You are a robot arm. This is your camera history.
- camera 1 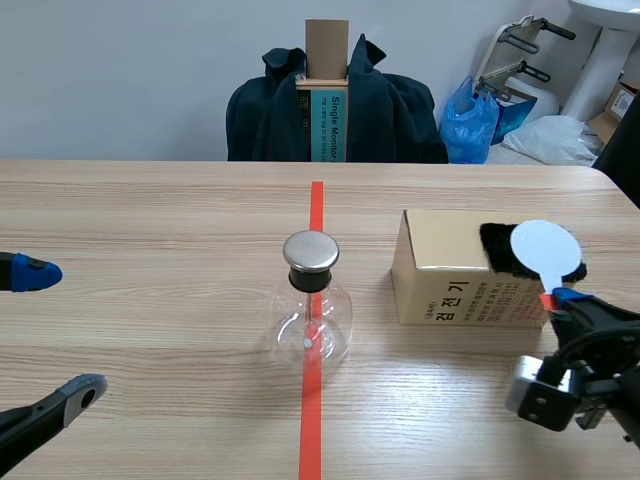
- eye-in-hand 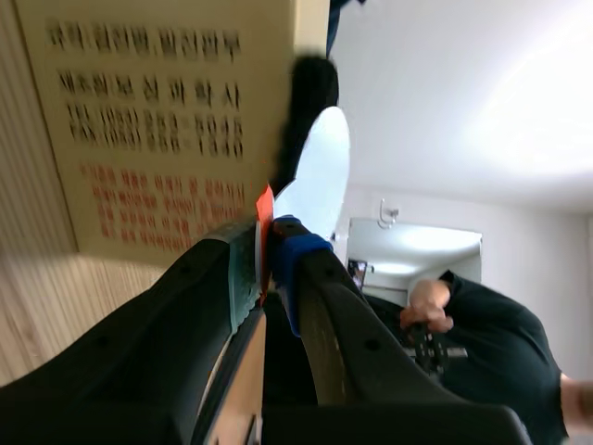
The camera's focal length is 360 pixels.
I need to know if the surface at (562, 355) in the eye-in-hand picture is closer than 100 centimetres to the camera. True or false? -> false
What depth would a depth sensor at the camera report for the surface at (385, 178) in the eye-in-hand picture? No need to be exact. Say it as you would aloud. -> two hundred thirty-five centimetres
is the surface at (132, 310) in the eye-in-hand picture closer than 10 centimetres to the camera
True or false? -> true
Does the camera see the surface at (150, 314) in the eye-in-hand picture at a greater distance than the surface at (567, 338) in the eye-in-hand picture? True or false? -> false
